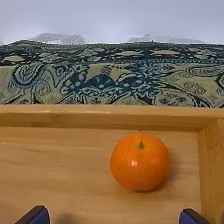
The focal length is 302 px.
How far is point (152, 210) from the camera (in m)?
0.178
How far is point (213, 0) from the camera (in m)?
0.427
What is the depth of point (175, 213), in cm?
17.5
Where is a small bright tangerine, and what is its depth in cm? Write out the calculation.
Location: (139, 161)
Opposite edges: (110, 155), (169, 170)
Span in pixels = √((169 − 110)² + (170 − 155)²) = 61 px
Actual span ≈ 3.8 cm
Distance from the camera = focal length × actual span / span in pixels = 302 × 3.8 / 61 = 18.8 cm
